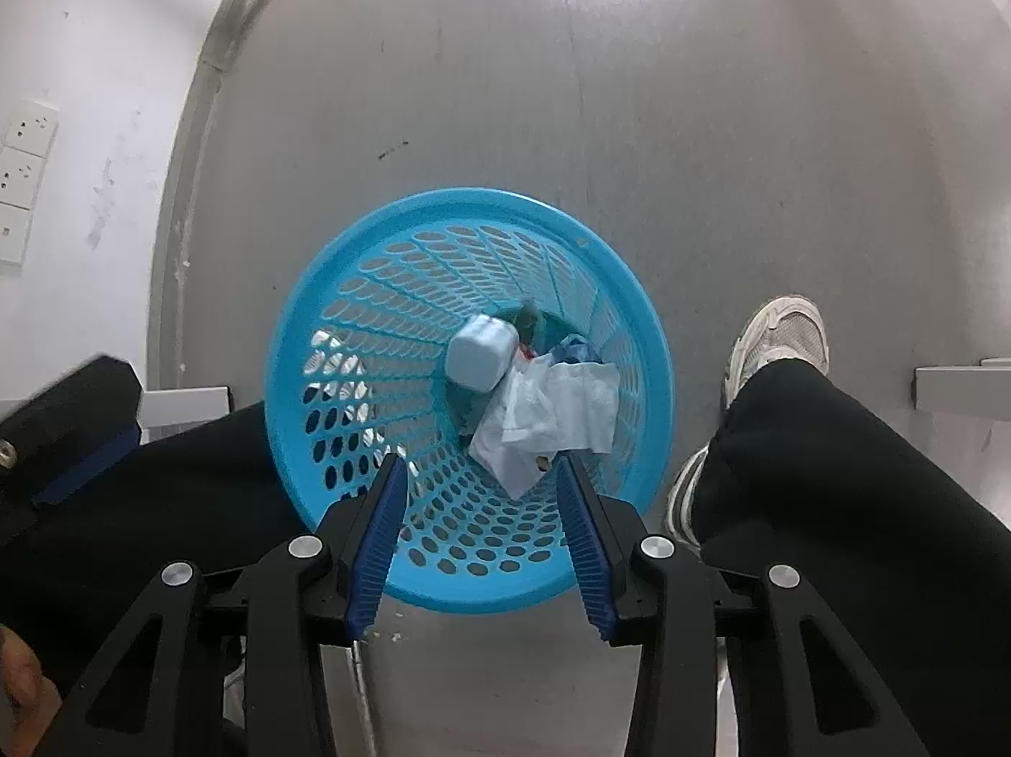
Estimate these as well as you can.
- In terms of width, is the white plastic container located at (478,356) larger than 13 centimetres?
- no
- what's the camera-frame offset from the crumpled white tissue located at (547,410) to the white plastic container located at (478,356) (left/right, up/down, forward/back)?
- left: 6.0 centimetres, up: 4.7 centimetres, forward: 3.4 centimetres
